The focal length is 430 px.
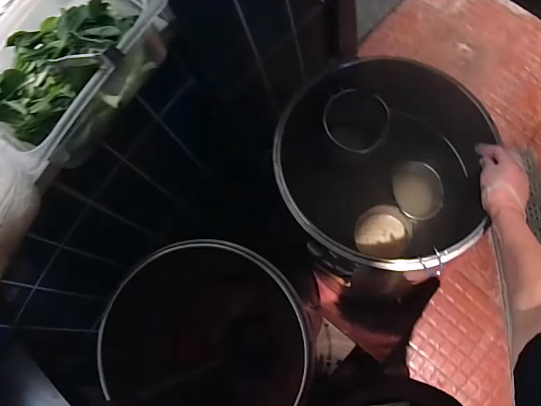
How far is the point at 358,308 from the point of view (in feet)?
3.575

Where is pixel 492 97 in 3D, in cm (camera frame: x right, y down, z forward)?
(86.4, -46.3, 150.0)

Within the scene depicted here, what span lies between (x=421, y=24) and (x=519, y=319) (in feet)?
5.294

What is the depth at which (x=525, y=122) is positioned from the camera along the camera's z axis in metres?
1.430

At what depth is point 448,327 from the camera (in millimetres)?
1260

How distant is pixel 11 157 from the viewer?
1.416 ft

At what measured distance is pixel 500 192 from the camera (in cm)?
54.9

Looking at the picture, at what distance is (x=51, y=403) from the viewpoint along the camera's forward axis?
623 mm

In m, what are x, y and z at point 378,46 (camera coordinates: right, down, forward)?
(0.410, -0.630, 1.553)

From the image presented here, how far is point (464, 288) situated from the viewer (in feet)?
4.276

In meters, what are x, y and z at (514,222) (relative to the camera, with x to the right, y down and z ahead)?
(0.327, 0.011, 0.508)

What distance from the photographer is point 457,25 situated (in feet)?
5.302

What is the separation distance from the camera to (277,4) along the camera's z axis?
2.277 feet

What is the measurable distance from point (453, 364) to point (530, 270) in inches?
37.94
